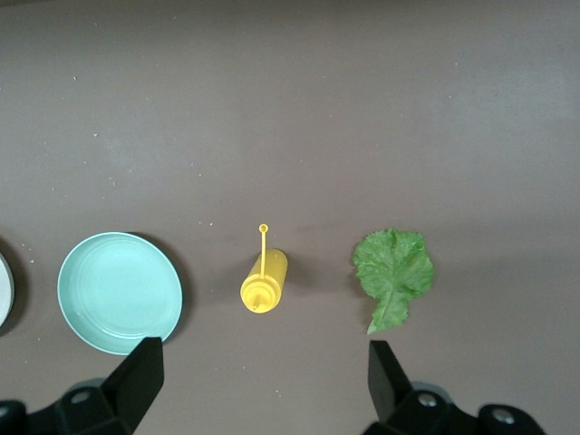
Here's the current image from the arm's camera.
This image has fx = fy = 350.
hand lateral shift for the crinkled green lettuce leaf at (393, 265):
right 16.8 cm
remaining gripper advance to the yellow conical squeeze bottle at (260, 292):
22.9 cm
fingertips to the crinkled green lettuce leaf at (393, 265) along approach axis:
36.3 cm
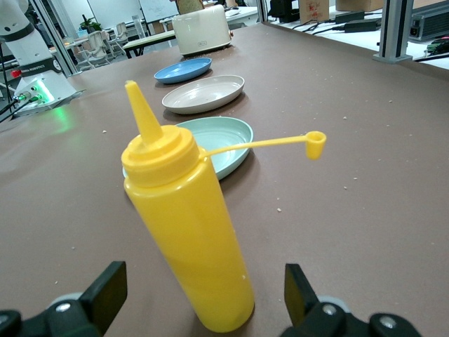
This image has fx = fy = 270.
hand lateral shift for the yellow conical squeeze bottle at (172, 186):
left 1.5 cm
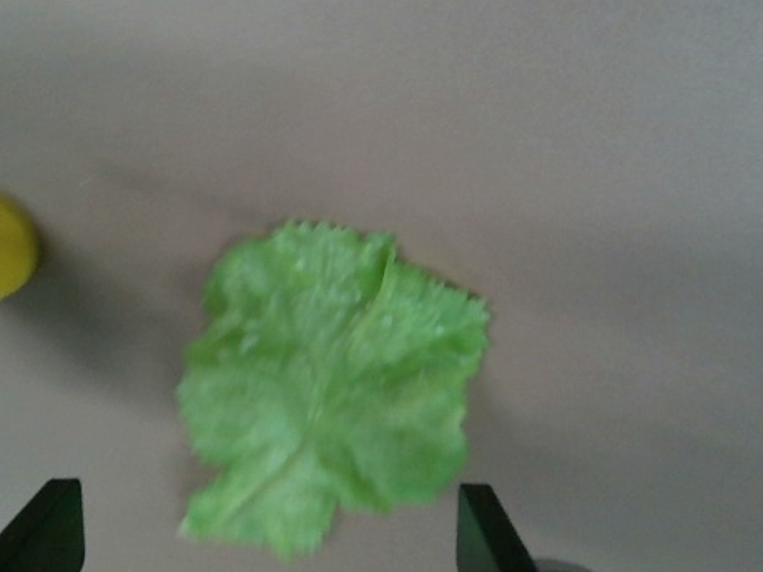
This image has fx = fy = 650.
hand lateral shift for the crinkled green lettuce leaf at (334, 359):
right 1.8 cm
